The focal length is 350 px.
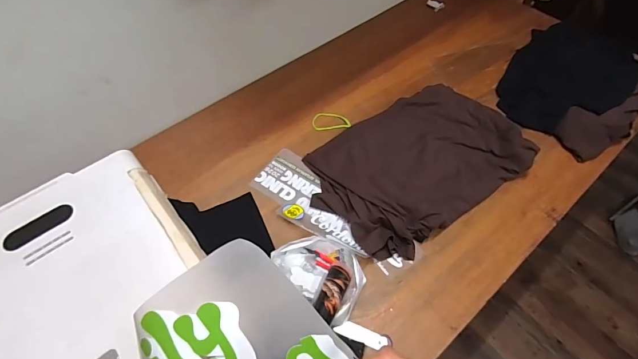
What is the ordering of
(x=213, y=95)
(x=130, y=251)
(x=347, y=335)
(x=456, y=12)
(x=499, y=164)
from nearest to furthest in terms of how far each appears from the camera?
(x=130, y=251) < (x=347, y=335) < (x=499, y=164) < (x=213, y=95) < (x=456, y=12)

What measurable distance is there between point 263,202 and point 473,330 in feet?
3.561

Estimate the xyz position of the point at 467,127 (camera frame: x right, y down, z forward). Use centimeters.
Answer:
(40.3, -14.1, 95.7)

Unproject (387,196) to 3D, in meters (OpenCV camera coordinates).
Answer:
(0.165, 0.041, 0.851)

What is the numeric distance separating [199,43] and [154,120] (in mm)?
275

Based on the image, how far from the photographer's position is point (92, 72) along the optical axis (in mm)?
897

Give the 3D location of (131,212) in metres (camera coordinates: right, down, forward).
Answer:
(-0.359, 0.064, 0.679)

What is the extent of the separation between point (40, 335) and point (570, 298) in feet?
5.941

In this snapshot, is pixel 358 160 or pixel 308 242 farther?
pixel 358 160

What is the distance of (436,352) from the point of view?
2.279 feet

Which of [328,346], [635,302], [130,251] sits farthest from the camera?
[635,302]

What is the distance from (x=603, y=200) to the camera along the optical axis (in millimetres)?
1693

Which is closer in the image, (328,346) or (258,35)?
(328,346)

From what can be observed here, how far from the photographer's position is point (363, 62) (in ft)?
3.985

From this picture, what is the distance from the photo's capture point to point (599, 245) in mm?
1580

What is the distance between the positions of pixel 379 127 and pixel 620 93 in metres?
0.685

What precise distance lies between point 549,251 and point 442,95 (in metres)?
1.077

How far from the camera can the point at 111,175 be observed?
2.383 feet

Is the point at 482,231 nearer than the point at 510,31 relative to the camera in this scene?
Yes

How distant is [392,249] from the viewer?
2.625 ft

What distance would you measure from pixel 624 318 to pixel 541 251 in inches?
15.01

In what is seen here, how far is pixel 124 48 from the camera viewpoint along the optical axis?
0.942m

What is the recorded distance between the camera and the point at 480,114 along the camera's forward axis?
0.965 metres
